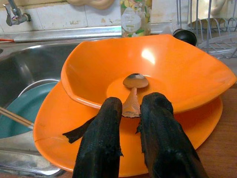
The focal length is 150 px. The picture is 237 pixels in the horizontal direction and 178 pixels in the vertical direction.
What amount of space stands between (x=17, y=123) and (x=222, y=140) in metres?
0.417

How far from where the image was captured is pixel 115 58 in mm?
254

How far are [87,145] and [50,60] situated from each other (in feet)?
1.750

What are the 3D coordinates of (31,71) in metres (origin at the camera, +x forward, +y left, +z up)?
(0.528, 0.310, 0.055)

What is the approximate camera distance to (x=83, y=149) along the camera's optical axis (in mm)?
62

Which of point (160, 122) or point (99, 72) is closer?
point (160, 122)

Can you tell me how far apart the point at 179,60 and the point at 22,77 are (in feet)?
1.693

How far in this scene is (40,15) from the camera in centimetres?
55.3

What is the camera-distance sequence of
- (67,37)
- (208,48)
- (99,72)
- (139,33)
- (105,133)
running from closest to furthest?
(105,133), (99,72), (208,48), (139,33), (67,37)

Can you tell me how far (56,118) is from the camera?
186 mm

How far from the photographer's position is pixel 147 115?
0.264 feet

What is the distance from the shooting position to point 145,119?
0.082m

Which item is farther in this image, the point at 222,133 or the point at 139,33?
the point at 139,33

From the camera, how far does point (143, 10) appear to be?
360mm

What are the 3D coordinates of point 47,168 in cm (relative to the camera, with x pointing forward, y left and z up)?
(14.9, 7.2, -8.1)

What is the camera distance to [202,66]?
18.4 centimetres

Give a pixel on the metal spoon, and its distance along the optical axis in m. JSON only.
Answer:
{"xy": [133, 89], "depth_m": 0.208}

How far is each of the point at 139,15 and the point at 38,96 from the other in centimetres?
34.6
